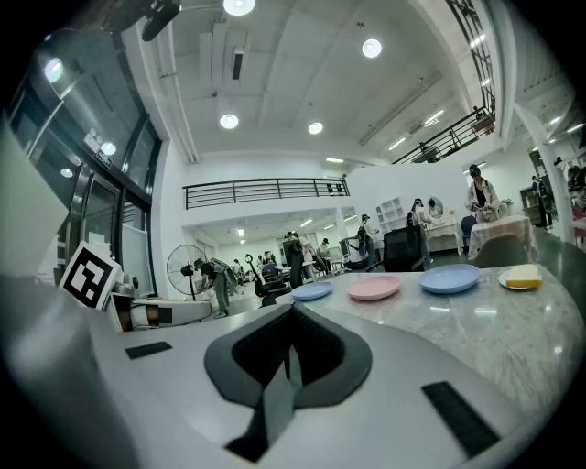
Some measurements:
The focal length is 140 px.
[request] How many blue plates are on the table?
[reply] There are two blue plates on the table.
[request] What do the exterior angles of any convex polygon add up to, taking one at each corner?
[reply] They add up to 360 degrees.
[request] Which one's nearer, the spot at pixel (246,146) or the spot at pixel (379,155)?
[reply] The spot at pixel (246,146).
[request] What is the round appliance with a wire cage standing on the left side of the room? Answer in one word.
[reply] Fan
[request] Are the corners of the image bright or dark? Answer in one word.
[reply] Dark
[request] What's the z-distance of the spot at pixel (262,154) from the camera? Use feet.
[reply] ~15 ft.
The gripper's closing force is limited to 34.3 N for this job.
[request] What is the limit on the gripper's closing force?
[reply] 34.3 N
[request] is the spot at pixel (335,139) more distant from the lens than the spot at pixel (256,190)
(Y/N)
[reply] Y.
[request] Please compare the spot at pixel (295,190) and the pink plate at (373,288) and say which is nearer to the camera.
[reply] The pink plate at (373,288).
